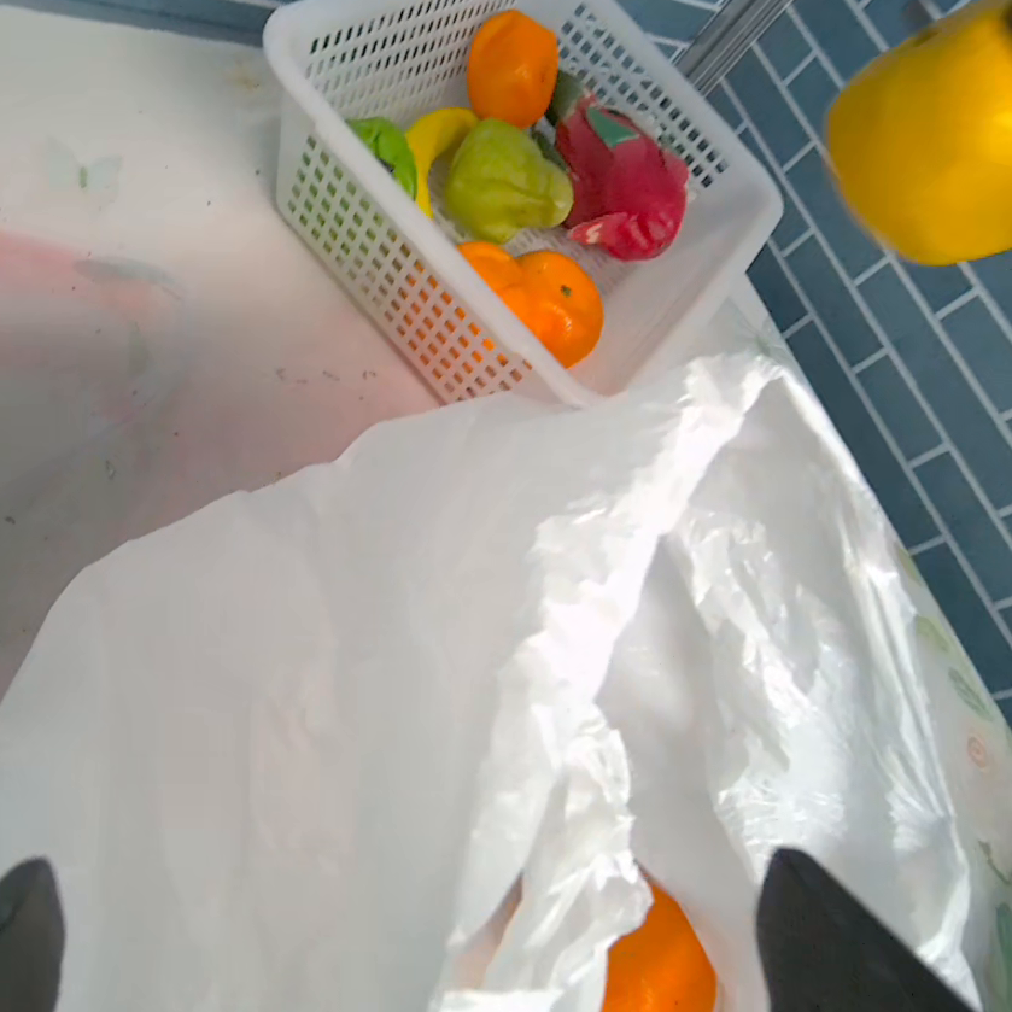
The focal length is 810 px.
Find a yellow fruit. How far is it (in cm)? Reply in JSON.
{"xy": [957, 134], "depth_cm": 23.2}
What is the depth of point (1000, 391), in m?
0.66
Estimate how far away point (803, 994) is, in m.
0.08
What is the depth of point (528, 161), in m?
0.52
